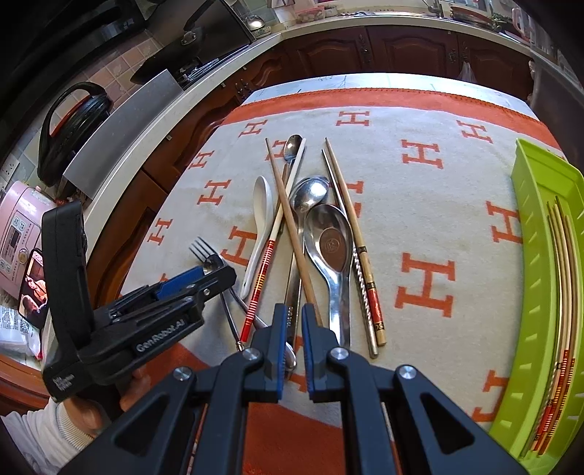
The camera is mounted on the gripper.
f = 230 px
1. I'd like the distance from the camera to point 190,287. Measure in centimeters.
Somewhere near 14.6 centimeters.
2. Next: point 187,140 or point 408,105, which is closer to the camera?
Closer: point 408,105
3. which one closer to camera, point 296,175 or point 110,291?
Point 296,175, by the look of it.
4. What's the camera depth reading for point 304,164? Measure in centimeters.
Looks like 24.5 centimeters.
